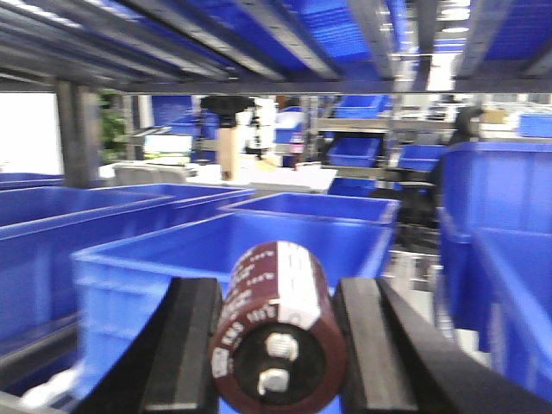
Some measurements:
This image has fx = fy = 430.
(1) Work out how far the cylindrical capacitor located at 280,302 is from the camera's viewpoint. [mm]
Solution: About 97 mm
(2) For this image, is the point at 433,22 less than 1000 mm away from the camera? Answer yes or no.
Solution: Yes
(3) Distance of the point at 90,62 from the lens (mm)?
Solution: About 1113 mm
